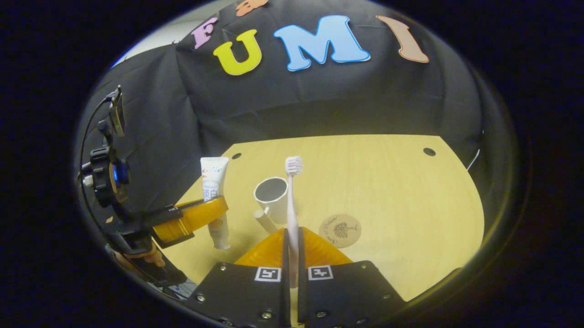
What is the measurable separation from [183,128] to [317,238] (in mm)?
1066

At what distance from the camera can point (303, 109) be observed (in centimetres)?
63.0

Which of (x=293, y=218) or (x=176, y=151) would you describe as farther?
(x=176, y=151)

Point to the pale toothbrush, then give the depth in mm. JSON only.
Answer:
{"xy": [293, 229], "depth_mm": 136}

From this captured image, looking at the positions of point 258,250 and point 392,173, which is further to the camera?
point 392,173

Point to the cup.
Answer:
[271, 197]

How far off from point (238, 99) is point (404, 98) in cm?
82.1

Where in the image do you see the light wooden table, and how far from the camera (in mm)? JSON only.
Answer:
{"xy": [388, 192], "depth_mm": 329}

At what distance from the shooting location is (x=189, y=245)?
307 millimetres

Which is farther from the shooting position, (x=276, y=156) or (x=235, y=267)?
(x=276, y=156)

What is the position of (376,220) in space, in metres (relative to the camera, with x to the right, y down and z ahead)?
(0.189, 0.136, 0.275)

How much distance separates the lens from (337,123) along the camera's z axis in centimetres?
61.1

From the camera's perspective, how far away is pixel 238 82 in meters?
0.63

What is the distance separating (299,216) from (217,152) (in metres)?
0.95

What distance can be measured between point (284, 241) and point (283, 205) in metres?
0.18

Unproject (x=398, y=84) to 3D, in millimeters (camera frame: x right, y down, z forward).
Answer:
(386, -352, 346)

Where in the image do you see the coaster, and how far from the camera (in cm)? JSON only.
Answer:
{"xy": [339, 229], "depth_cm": 28.1}

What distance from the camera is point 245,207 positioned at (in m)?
0.40

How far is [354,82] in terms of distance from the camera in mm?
436

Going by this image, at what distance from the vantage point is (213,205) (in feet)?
0.61

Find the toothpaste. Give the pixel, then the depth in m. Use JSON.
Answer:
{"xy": [213, 180], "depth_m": 0.202}

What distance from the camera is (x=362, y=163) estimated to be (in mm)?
454
